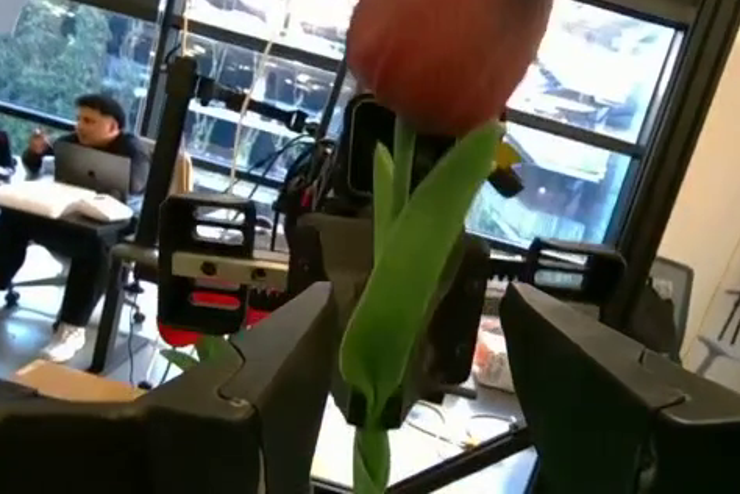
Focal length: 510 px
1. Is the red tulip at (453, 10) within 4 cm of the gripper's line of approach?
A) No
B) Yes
A
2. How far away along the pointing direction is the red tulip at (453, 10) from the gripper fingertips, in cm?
0.6 cm
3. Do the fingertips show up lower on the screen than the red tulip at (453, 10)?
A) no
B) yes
B
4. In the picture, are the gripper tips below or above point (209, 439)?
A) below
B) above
B
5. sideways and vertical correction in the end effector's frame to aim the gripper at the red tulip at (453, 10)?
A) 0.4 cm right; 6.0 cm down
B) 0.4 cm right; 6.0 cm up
B
